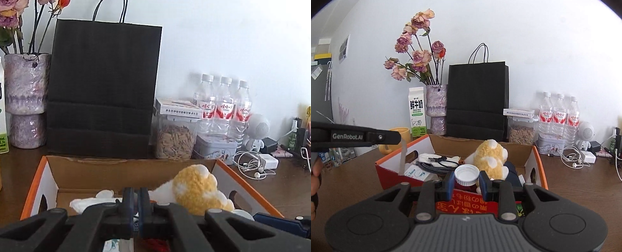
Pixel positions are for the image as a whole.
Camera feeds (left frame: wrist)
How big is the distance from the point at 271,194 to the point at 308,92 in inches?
20.27

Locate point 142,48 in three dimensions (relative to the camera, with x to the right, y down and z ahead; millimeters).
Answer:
(-27, -180, 531)

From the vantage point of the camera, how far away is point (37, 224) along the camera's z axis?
0.250 feet

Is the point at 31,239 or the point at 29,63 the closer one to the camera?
the point at 31,239

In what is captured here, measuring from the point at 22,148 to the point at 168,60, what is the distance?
46.2 cm

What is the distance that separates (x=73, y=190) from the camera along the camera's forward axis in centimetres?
39.7

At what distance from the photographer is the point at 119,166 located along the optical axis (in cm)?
41.0

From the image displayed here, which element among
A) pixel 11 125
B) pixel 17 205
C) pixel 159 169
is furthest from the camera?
pixel 11 125

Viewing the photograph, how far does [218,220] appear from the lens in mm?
85

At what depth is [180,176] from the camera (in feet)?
1.04

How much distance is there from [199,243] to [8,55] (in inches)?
22.46

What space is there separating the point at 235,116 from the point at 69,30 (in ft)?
1.69

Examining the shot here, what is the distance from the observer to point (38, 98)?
1.709 feet

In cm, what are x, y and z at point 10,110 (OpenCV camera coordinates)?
(-34.5, -4.1, 49.8)

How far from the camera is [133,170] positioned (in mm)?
419

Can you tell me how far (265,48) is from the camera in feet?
2.30

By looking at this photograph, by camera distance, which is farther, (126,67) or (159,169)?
(126,67)

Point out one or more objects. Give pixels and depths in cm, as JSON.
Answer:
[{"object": "black paper bag", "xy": [102, 87], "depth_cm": 54.4}]
